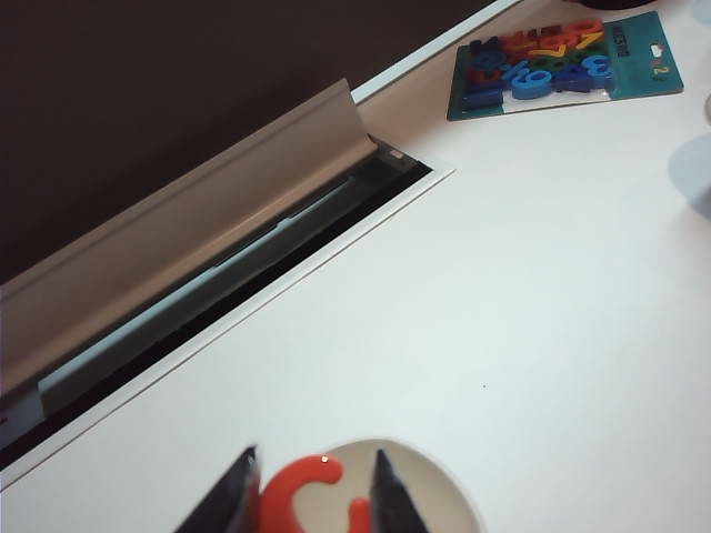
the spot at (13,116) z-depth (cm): 33.0
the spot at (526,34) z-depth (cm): 47.5
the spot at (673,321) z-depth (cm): 26.0
